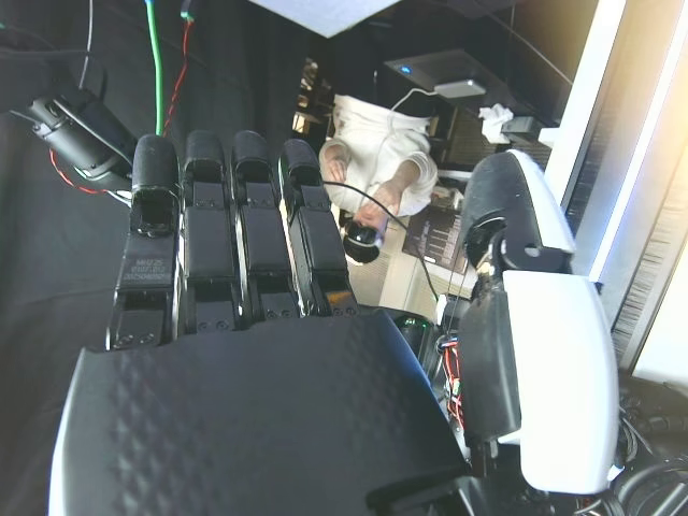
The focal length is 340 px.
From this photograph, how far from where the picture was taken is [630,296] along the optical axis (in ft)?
1.176

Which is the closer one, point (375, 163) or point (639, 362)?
point (639, 362)

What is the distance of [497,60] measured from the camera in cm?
78.4

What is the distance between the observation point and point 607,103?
38.1 cm

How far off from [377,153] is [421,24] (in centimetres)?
56.4

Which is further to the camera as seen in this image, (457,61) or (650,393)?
(457,61)

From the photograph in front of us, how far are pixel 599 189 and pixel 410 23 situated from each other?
68.1cm

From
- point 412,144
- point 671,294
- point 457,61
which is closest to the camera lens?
point 671,294

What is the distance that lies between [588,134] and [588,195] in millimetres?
73

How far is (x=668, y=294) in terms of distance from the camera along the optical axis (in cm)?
33.3

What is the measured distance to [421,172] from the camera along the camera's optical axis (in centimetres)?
132.9

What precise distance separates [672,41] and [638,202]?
172mm

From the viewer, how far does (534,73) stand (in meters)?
0.856

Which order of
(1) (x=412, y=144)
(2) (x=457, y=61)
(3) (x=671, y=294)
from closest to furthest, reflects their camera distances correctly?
(3) (x=671, y=294) → (2) (x=457, y=61) → (1) (x=412, y=144)

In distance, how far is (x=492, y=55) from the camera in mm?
771

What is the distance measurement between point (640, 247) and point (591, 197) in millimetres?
78

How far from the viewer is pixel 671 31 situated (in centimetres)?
33.5

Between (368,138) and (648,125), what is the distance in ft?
3.463

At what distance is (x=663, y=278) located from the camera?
0.336 meters

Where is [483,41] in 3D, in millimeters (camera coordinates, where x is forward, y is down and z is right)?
(733, -521, 297)

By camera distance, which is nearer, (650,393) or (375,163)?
(650,393)

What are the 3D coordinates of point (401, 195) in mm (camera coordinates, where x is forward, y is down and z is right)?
(1301, -313, 201)

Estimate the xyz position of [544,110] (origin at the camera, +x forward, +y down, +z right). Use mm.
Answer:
(957, -480, 561)
